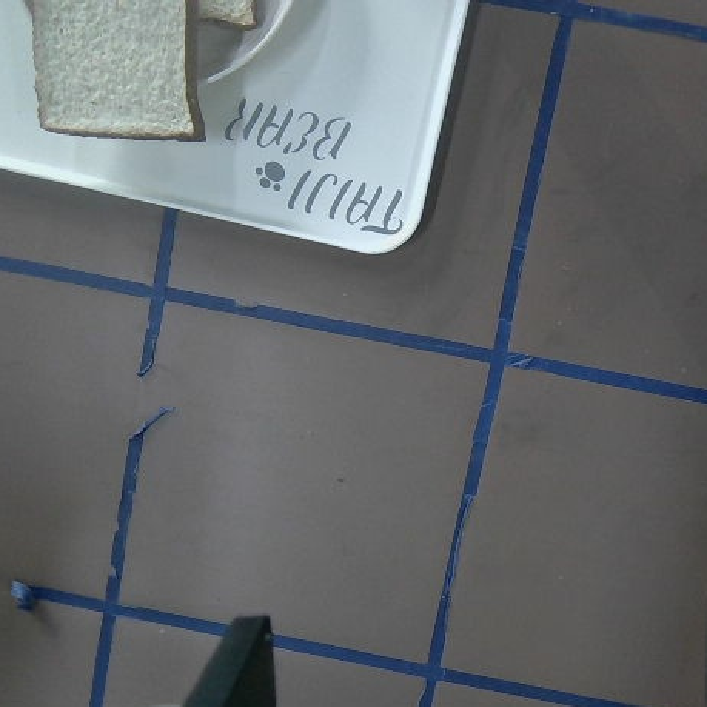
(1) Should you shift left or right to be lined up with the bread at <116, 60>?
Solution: left
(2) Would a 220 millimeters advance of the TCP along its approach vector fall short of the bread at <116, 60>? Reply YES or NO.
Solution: YES
